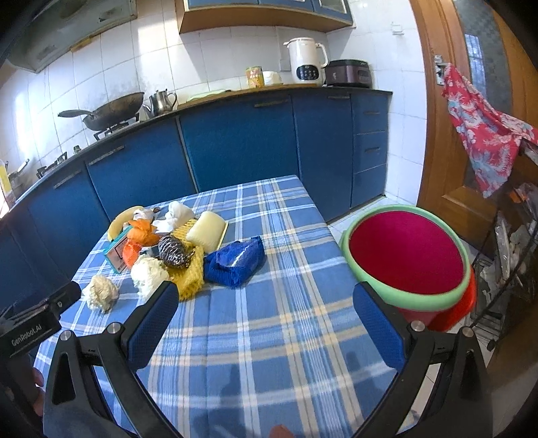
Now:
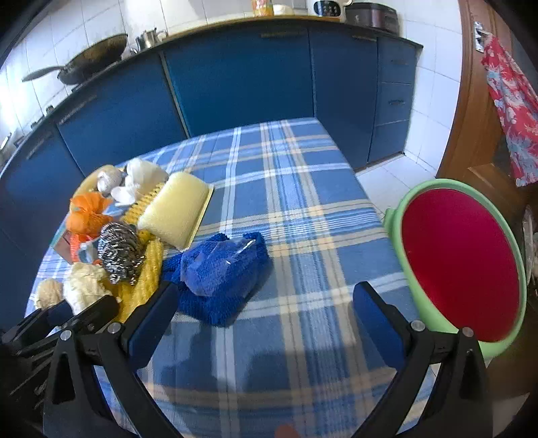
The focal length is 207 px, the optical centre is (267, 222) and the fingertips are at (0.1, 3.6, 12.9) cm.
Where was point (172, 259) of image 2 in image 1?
[209, 255]
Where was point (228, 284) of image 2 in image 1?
[243, 263]
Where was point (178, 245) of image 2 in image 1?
[211, 250]
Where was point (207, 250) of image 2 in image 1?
[231, 247]
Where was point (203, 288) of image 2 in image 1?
[230, 264]
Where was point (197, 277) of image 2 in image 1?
[227, 259]
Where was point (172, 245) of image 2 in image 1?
[207, 250]
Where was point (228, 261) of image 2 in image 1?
[243, 250]
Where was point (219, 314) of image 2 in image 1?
[238, 278]
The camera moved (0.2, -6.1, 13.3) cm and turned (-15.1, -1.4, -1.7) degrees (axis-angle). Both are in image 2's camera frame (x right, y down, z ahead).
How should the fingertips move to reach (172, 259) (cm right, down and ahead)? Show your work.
Match in image 1: (209, 255)
Lens distortion: small
With the camera's turn undone = (209, 255) rotated by (15.1, 1.4, 1.7) degrees = (215, 198)
Parallax in y = 198 − 259 = -61 px
Pixels from centre = 198 − 222 = -24 px
Depth = (focal length × move down − pixels from centre × move ahead) ÷ parallax = (207 × (-6.1) − (-24) × 13.3) ÷ (-61) = (-1262.7 − (-319.2)) ÷ (-61) = -943.5 ÷ (-61) = 15.5 cm
Right of the camera ≈ -7.9 cm
Down from the camera ≈ 3.0 cm
Offset = (right, down, depth) − fingertips = (-7.9, 3.0, 15.5) − (0.1, 3.6, 12.9) = (-8.0, -0.6, 2.6) cm
Would the fingertips close on that exact spot? no
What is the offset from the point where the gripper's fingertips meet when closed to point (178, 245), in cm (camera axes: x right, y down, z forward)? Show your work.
Match in image 1: (211, 250)
Lens distortion: small
With the camera's turn undone = (211, 250) rotated by (15.1, 1.4, 1.7) degrees = (216, 194)
Parallax in y = 194 − 245 = -51 px
Pixels from centre = 194 − 222 = -28 px
Depth = (focal length × move down − pixels from centre × move ahead) ÷ parallax = (207 × (-6.1) − (-28) × 13.3) ÷ (-51) = (-1262.7 − (-372.4)) ÷ (-51) = -890.3 ÷ (-51) = 17.5 cm
Right of the camera ≈ -8.1 cm
Down from the camera ≈ 2.1 cm
Offset = (right, down, depth) − fingertips = (-8.1, 2.1, 17.5) − (0.1, 3.6, 12.9) = (-8.2, -1.5, 4.6) cm
Would the fingertips close on that exact spot? no
